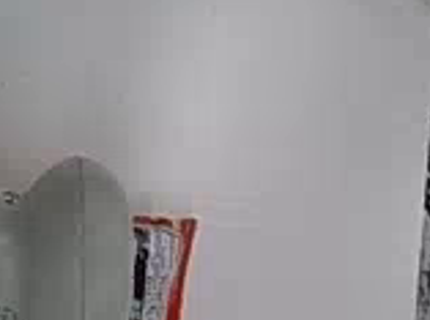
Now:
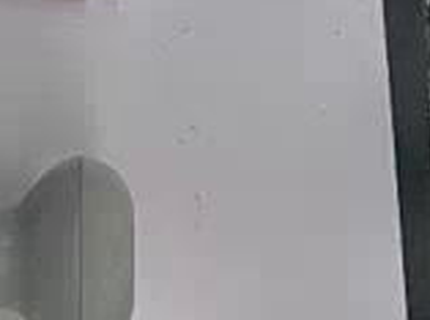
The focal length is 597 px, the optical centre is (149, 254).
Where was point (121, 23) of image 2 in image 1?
out of view
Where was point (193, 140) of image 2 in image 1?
out of view
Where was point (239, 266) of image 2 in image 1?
out of view
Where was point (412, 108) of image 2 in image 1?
out of view
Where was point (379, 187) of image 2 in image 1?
out of view
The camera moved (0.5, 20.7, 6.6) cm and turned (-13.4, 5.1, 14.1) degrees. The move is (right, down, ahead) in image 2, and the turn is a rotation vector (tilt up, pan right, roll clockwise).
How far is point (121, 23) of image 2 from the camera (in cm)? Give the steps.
Match in image 1: out of view, so can't triangulate
Depth by eye ≈ 29.3 cm
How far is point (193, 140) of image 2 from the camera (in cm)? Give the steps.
Match in image 1: out of view, so can't triangulate
Depth by eye ≈ 32.1 cm
